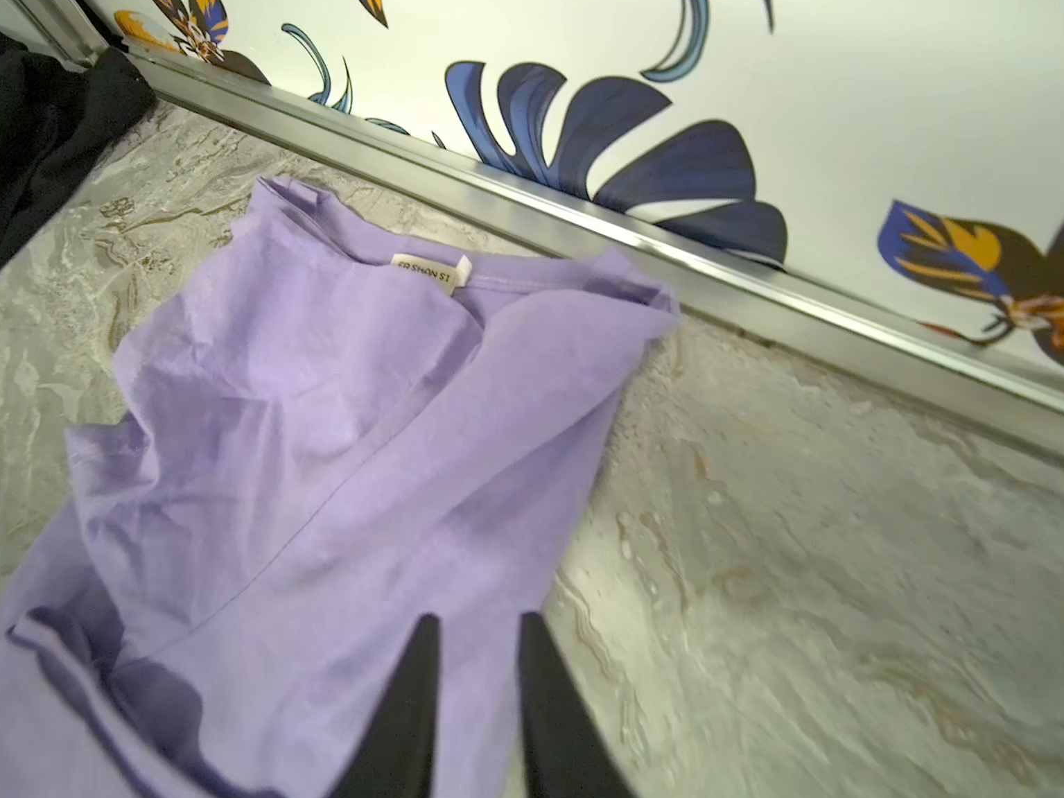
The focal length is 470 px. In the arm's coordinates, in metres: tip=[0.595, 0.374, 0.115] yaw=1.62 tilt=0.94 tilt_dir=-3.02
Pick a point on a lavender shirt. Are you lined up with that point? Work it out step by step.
Lavender shirt: at (341, 473)
Where the gripper would land if lowered vertically: (507, 638)
Gap right in the picture ≈ -0.069 m
Gap up in the picture ≈ 0.056 m
Picture right, in the arm's axes = (cos(yaw), sin(yaw)) = (cos(1.62), sin(1.62)) = (-0.049, 0.999)
Picture up, in the arm's axes = (-sin(yaw), cos(yaw)) = (-0.999, -0.049)
Move = gap right · picture right + gap up · picture up = -0.069 · (-0.049, 0.999) + 0.056 · (-0.999, -0.049) = (-0.053, -0.072) m
Goal = tip + move = (0.595, 0.374) + (-0.053, -0.072) = (0.542, 0.302) m
Length of the move = √((-0.053)² + (-0.072)²) = 0.089 m
Lined up (within 0.02 m)? 0.089 ≥ 0.02, so no
